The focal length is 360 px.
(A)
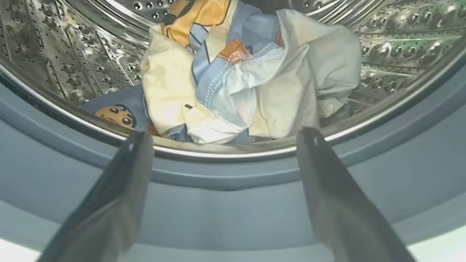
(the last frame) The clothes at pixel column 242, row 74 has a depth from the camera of 24.8 centimeters.
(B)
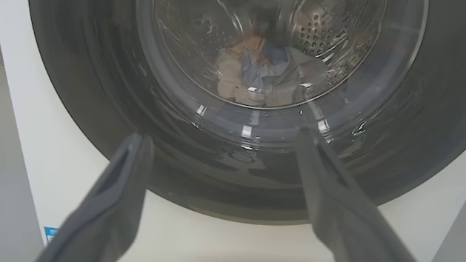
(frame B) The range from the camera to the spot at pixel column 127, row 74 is 37.8 centimeters.
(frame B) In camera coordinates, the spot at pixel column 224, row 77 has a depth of 42.3 centimeters.
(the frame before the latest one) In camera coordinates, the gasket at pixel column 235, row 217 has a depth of 22.6 centimeters.
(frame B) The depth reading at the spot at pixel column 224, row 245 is 54.5 centimeters.
